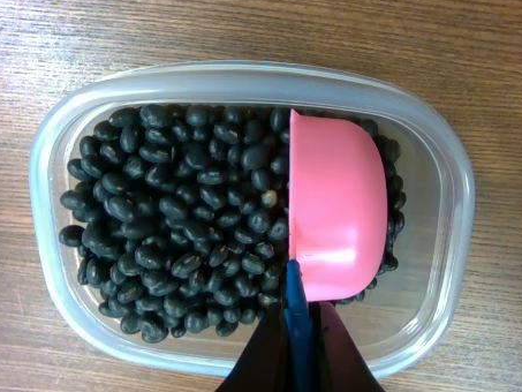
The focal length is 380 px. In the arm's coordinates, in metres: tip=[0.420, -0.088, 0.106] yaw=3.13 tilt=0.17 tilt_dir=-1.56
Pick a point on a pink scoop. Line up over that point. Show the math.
Pink scoop: at (338, 203)
Going straight down, the gripper lands at: (303, 268)
Error right in the picture ≈ 0.012 m
Error up in the picture ≈ 0.020 m
Picture right, in the arm's axes = (cos(yaw), sin(yaw)) = (cos(3.13), sin(3.13)) = (-1.000, 0.012)
Picture up, in the arm's axes = (-sin(yaw), cos(yaw)) = (-0.012, -1.000)
Move = error right × picture right + error up × picture up = 0.012 × (-1.000, 0.012) + 0.020 × (-0.012, -1.000) = (-0.012, -0.020) m
Goal = tip + move = (0.420, -0.088) + (-0.012, -0.020) = (0.408, -0.108) m
Length of the move = √((-0.012)² + (-0.020)²) = 0.023 m
Lined up to begin with (within 0.02 m)? 0.023 ≥ 0.02, so no
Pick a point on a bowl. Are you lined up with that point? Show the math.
Bowl: at (394, 310)
Going straight down, the gripper lands at: (303, 268)
Error right in the picture ≈ 0.054 m
Error up in the picture ≈ -0.072 m
Picture right, in the arm's axes = (cos(yaw), sin(yaw)) = (cos(3.13), sin(3.13)) = (-1.000, 0.012)
Picture up, in the arm's axes = (-sin(yaw), cos(yaw)) = (-0.012, -1.000)
Move = error right × picture right + error up × picture up = 0.054 × (-1.000, 0.012) + (-0.072) × (-0.012, -1.000) = (-0.053, 0.073) m
Goal = tip + move = (0.420, -0.088) + (-0.053, 0.073) = (0.367, -0.015) m
Length of the move = √((-0.053)² + 0.073²) = 0.090 m
Lined up (within 0.02 m)? 0.090 ≥ 0.02, so no
